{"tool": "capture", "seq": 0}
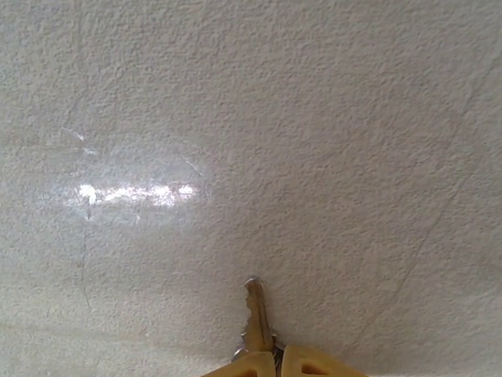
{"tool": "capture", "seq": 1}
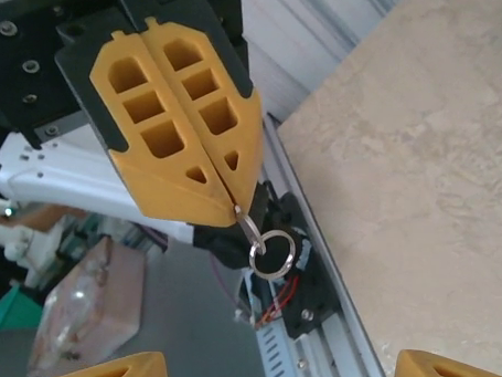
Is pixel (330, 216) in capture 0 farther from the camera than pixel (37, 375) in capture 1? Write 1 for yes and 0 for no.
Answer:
0
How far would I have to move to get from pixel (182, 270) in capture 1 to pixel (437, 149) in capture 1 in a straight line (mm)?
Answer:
460 mm
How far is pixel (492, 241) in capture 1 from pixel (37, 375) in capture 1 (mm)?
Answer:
788 mm
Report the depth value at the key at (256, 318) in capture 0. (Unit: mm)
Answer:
87 mm
